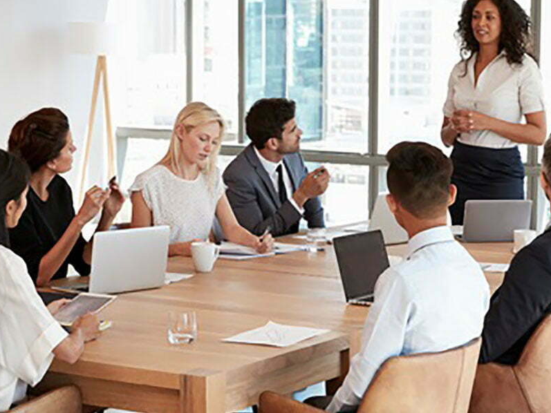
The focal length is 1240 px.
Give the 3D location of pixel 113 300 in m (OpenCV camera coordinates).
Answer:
(-0.50, 0.29, 3.84)

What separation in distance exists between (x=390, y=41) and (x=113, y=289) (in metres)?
5.39

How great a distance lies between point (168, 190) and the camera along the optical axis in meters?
5.05

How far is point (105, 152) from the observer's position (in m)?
10.2

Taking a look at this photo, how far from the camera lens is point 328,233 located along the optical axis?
547cm

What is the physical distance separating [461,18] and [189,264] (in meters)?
2.22

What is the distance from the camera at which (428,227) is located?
3.13 meters

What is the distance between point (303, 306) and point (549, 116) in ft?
15.9

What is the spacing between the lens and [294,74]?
375 inches

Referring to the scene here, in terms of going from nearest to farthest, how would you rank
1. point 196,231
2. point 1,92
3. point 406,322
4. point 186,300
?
1. point 406,322
2. point 186,300
3. point 196,231
4. point 1,92

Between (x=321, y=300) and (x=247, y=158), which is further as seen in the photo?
(x=247, y=158)

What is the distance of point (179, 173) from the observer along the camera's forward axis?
5.13 m

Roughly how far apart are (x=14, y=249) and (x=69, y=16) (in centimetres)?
552

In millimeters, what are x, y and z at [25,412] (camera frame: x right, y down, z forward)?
(-626, 517, 3116)

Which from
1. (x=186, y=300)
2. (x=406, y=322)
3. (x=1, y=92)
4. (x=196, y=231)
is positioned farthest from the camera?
(x=1, y=92)

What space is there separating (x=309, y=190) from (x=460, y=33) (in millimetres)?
1254

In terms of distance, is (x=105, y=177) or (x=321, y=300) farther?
(x=105, y=177)

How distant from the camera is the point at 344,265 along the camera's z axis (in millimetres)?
3948

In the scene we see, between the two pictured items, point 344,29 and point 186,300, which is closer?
point 186,300

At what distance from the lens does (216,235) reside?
5.31m

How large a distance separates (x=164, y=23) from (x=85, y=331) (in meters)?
6.99

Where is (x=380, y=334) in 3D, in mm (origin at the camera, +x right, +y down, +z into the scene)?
(255, 312, 3010)

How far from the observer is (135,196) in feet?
16.4
